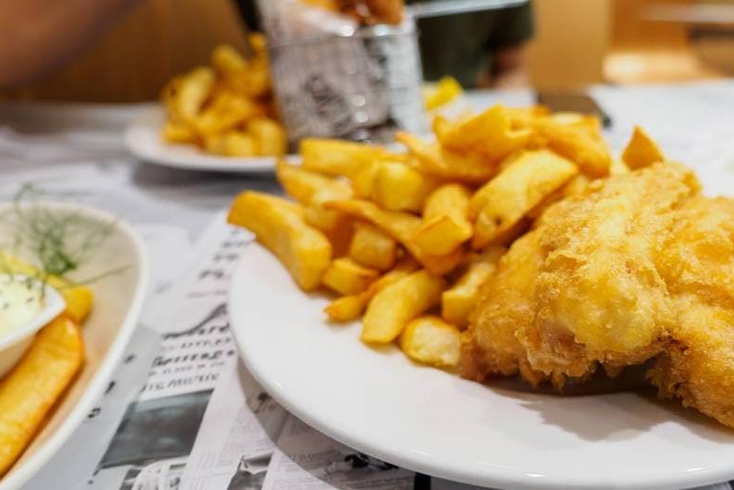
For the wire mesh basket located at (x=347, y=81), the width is 10.0 centimetres.
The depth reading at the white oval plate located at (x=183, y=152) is 64.9 centimetres.
